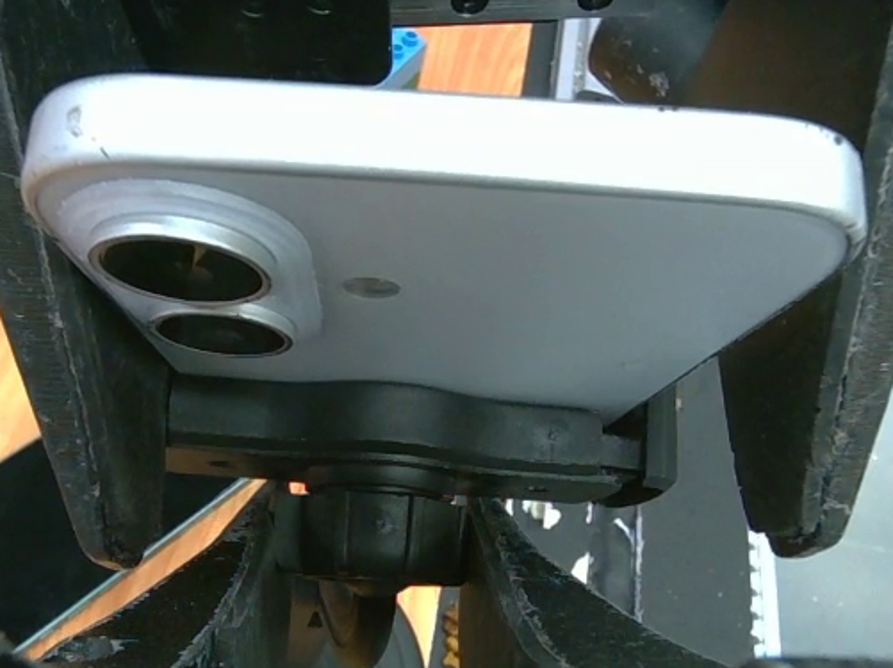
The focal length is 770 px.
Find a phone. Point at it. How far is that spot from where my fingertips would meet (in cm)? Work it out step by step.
Where the fingertips would meet: at (379, 499), depth ≈ 14.9 cm
Phone: at (485, 246), depth ≈ 6.6 cm
Ahead = object depth − fingertip depth = 6.6 − 14.9 = -8.3 cm
Right of the fingertips ≈ 1.0 cm
Down from the fingertips ≈ -3.1 cm
Total distance = √(ahead² + right² + down²) = √((-8.3)² + 1.0² + (-3.1)²) = 8.9 cm
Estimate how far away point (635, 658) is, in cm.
7.1
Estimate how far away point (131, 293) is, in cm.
7.8
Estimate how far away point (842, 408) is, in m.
0.083
